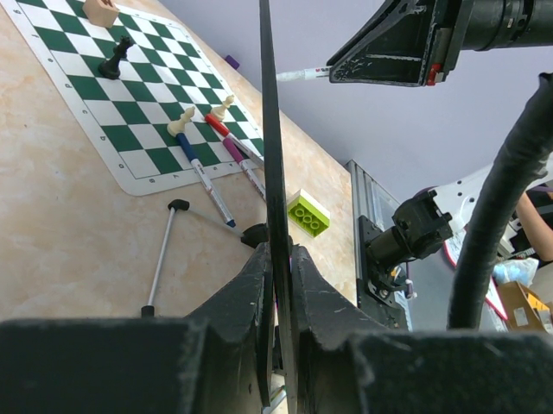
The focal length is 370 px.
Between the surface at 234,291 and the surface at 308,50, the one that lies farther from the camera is the surface at 308,50.
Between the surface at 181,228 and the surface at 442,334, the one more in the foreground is the surface at 442,334.
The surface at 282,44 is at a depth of 30.7 inches.
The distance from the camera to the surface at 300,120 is 33.9 inches.
